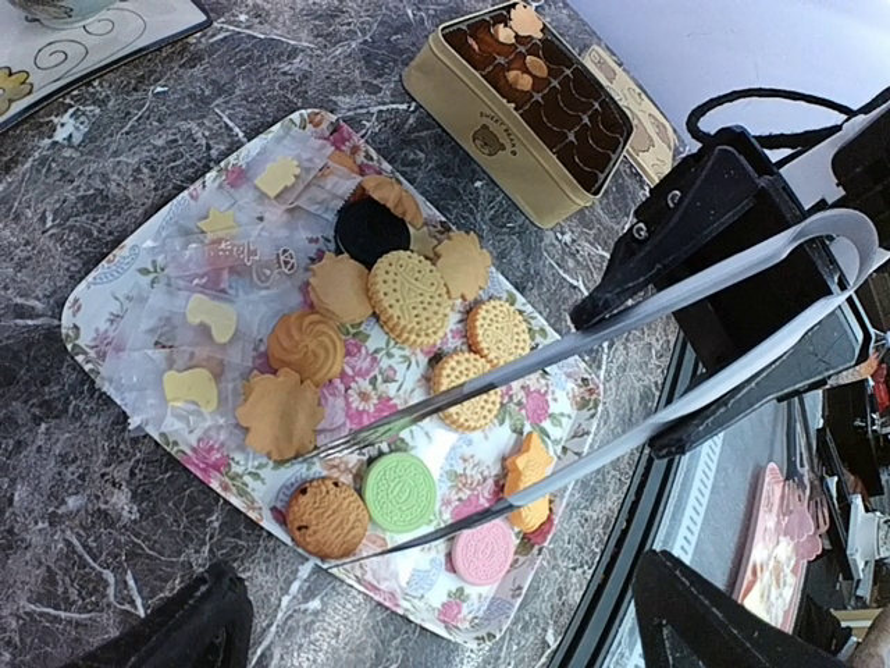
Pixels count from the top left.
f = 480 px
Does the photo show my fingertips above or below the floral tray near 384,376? Below.
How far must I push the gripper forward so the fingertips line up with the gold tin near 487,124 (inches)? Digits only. 12.1
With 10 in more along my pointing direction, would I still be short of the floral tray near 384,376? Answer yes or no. No.
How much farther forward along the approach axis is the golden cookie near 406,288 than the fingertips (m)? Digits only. 0.185
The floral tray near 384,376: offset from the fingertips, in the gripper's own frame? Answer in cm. left by 3.1 / down by 4.2 / forward by 17.1
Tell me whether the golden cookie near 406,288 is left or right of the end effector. left
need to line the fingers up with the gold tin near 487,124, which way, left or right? right
